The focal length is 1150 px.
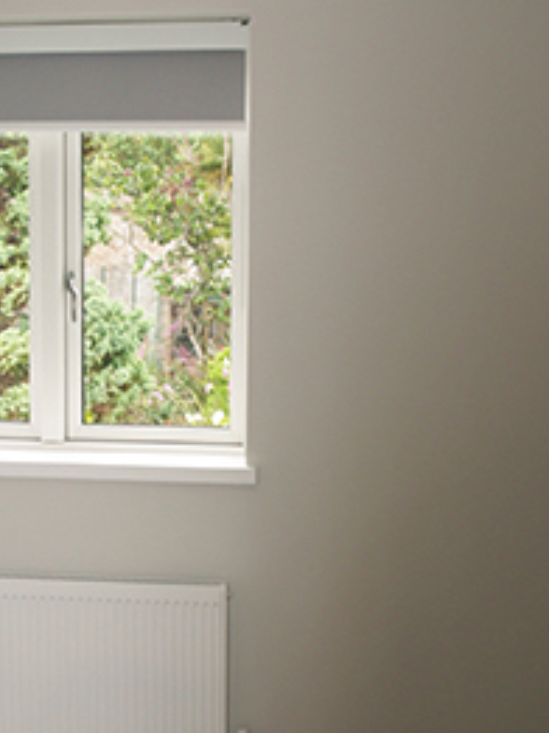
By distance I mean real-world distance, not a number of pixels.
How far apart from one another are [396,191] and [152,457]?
1035 mm

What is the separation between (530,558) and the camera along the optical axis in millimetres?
3134

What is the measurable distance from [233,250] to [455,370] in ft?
2.47

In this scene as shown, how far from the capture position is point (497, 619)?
3160 millimetres

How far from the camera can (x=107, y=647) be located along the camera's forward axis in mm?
3213

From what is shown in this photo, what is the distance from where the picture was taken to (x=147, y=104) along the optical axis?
10.7 feet

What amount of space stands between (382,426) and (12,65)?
146cm

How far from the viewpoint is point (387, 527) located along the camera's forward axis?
317cm

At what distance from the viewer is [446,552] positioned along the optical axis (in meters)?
3.16

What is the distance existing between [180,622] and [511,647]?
92 cm

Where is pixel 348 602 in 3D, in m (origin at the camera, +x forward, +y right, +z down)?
(3.20, 0.21, 0.66)

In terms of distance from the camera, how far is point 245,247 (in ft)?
11.1

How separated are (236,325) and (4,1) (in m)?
1.11

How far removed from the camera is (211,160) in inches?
134

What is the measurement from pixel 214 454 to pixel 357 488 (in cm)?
47

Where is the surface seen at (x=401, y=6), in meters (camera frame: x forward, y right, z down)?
(3.08, 0.33, -0.94)

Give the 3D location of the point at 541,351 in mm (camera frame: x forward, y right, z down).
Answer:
(3097, 713, -39)

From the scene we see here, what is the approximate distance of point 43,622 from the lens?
323 centimetres
